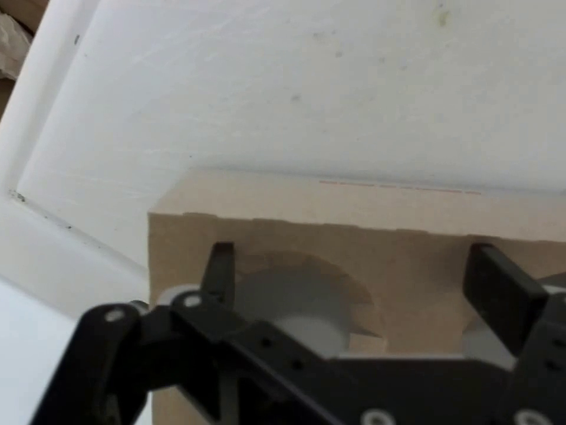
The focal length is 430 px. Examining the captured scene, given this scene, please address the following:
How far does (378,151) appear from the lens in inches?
8.74

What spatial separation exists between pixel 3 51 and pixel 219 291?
1.382ft

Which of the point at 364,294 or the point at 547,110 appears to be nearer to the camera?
the point at 364,294

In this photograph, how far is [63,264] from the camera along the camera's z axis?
0.822 feet

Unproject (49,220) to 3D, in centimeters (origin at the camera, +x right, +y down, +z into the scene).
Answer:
(-13.3, 0.5, 24.1)

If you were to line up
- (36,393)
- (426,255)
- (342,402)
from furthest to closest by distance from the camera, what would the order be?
(36,393)
(426,255)
(342,402)

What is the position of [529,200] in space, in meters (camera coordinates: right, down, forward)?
(0.113, -0.005, 0.203)

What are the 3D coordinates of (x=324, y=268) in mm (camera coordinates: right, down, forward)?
(16, 21, 164)

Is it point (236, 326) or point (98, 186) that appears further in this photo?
point (98, 186)

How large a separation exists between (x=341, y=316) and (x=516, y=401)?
10.4 cm

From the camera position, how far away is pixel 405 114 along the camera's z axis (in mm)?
215

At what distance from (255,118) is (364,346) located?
0.390 feet

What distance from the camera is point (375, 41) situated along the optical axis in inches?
8.03

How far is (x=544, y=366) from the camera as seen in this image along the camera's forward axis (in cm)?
8.6

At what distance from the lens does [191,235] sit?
15.5 cm

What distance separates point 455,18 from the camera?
200mm

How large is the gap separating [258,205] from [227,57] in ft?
0.279

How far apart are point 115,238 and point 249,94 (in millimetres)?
111

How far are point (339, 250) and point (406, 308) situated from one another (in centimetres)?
3.7

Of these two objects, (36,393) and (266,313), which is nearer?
(266,313)

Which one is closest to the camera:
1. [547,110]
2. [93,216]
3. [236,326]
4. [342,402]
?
[342,402]

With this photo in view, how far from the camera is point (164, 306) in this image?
11.9 cm

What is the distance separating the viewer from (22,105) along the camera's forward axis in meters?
0.221
